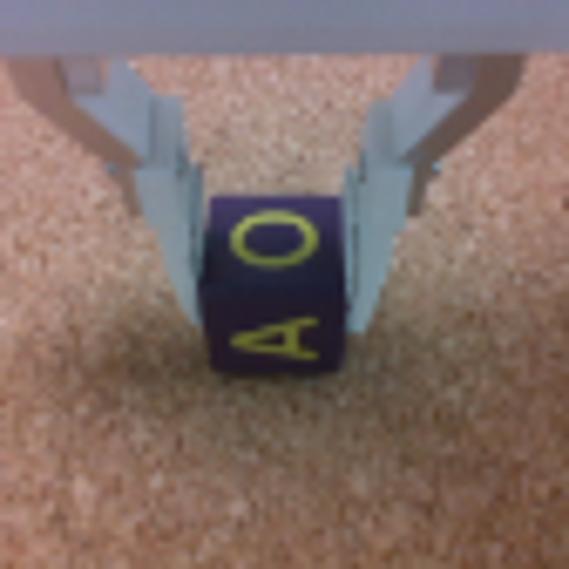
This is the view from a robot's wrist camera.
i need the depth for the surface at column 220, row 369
~7.4 inches.
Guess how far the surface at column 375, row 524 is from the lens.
~6.5 inches.
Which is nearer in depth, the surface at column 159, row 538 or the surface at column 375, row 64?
The surface at column 159, row 538.
